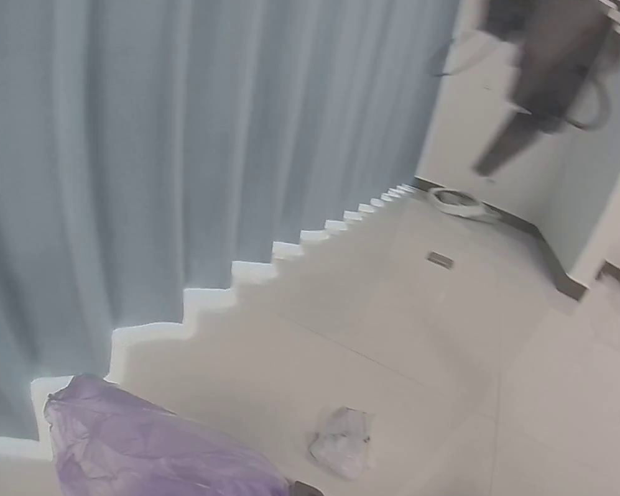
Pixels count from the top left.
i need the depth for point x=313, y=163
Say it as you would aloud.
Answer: one thousand sixty-four millimetres
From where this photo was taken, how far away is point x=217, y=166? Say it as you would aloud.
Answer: six hundred seventy-seven millimetres
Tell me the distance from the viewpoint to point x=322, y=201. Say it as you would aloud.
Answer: one thousand two hundred seventy-seven millimetres
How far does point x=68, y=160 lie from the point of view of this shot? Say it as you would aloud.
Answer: three hundred fifty-nine millimetres
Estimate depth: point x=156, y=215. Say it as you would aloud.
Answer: five hundred fifty-six millimetres
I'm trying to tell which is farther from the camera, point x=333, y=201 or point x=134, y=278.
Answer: point x=333, y=201
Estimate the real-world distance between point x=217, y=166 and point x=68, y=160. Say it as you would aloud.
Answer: three hundred forty-one millimetres
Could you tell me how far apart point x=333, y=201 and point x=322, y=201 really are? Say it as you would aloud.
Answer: one hundred five millimetres
